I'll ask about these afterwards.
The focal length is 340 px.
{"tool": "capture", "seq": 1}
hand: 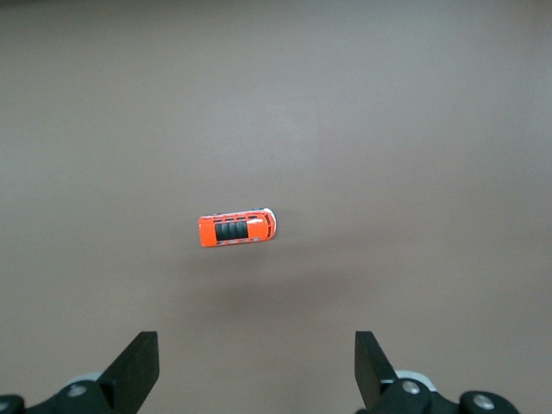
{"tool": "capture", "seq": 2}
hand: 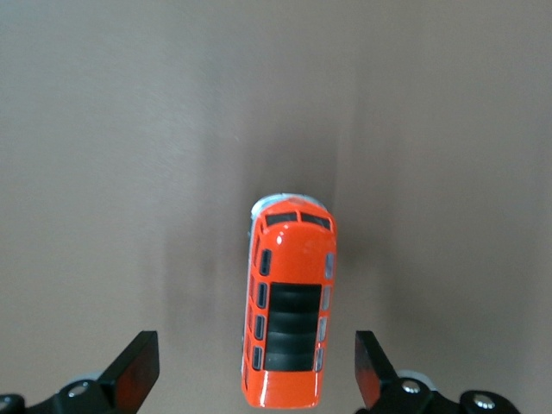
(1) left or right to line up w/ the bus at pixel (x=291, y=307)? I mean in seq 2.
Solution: right
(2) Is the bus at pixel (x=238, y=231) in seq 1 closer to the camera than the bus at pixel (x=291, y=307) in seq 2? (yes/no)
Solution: No.
